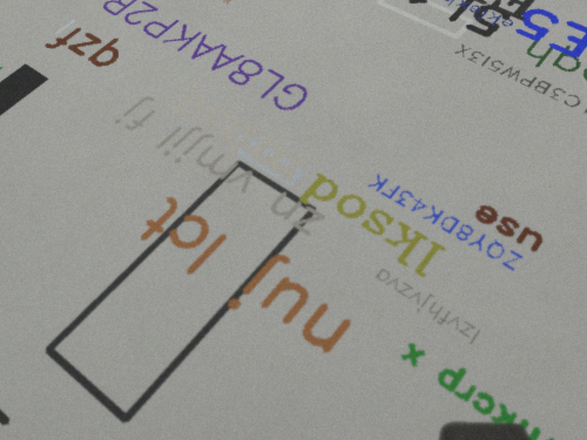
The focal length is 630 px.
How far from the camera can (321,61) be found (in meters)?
0.158

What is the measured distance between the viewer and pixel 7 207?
0.444 ft

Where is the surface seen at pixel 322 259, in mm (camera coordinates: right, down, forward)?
(6, 8, 127)

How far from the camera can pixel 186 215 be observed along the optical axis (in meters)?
0.133

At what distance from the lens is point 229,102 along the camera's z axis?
0.151 meters

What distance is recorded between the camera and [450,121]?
14.6cm

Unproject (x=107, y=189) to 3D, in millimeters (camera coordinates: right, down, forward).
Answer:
(-41, -7, 138)

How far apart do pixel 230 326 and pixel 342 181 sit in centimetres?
4.1

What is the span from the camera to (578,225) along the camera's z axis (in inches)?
5.14

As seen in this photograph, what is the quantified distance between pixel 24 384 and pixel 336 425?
0.057 meters

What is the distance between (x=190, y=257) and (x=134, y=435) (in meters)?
0.036

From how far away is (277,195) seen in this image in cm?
13.6

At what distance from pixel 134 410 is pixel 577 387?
78mm

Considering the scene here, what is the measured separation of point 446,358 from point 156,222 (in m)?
0.064

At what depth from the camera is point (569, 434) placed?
108 millimetres

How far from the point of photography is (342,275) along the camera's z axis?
0.125m

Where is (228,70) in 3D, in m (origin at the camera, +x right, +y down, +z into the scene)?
(-0.016, -0.037, 0.157)
